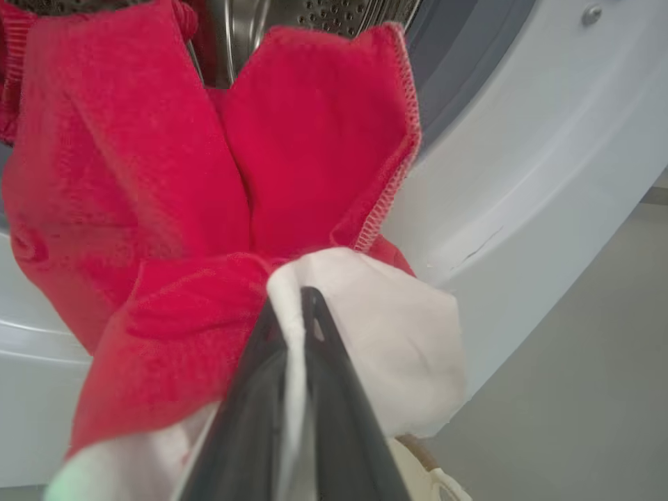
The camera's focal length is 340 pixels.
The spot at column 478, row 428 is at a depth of 47.9 centimeters.
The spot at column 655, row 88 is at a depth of 17.4 centimeters.
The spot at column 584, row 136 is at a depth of 19.0 centimeters.
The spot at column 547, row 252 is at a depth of 23.9 centimeters.
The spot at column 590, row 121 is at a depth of 18.7 centimeters.
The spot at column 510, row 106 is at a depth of 17.8 centimeters.
